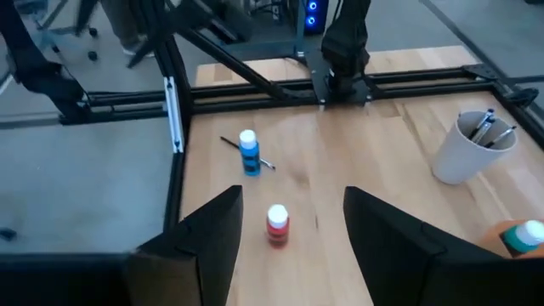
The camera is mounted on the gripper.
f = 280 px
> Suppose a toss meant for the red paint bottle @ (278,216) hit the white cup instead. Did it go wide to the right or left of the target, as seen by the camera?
right
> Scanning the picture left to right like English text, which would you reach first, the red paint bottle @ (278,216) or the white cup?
the red paint bottle
